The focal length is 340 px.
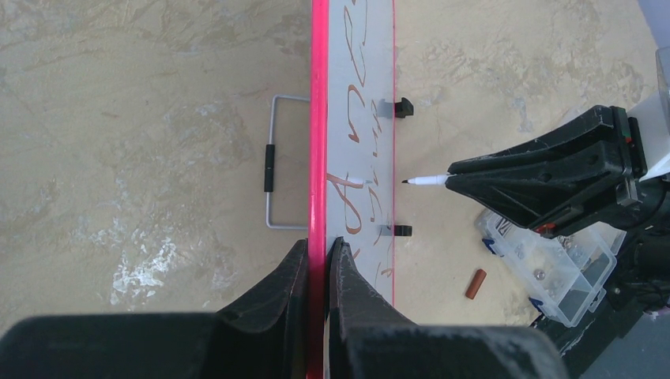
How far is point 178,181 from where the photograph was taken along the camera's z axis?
356 mm

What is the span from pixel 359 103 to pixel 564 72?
507mm

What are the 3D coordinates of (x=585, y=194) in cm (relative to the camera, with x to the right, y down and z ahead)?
(17.3, 0.2, 23.7)

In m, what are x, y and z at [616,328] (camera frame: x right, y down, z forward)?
(0.439, 0.215, 0.533)

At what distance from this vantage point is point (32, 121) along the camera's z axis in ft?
1.048

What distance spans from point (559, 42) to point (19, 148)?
71.6 cm

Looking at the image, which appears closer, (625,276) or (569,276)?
(569,276)

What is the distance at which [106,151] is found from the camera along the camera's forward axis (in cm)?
33.7

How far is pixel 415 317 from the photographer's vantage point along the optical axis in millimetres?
434

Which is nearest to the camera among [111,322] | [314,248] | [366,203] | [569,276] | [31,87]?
[111,322]

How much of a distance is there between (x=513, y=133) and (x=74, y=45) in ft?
1.800

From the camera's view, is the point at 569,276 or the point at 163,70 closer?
the point at 163,70

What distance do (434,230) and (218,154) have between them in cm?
28.4

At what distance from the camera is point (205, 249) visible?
361mm

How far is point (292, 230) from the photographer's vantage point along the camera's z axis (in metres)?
0.391

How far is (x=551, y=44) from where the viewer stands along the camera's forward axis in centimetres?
53.0

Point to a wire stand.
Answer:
(270,163)

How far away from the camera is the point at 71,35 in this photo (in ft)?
1.092
